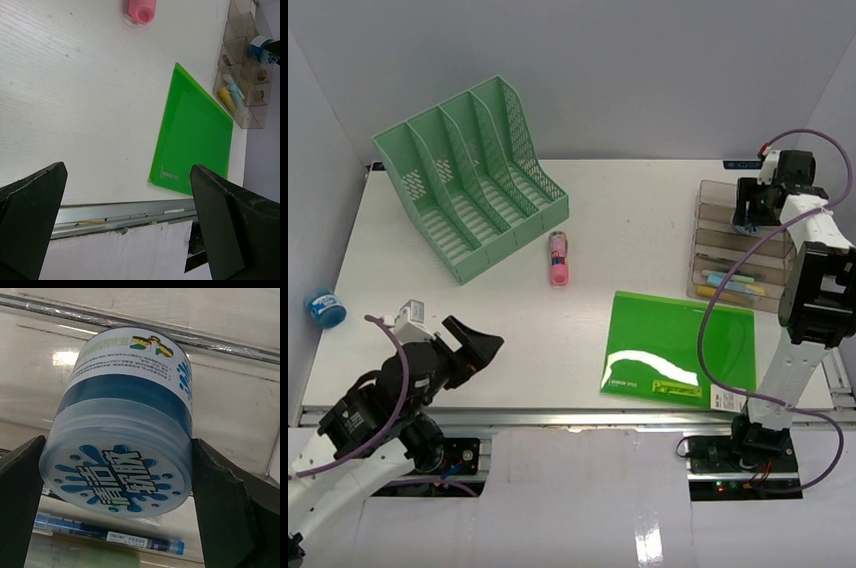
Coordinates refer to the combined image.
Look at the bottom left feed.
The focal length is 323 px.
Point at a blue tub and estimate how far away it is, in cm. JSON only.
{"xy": [120, 445], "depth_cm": 11.5}
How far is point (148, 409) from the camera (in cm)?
12.2
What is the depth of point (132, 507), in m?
0.146
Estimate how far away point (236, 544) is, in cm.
8.4
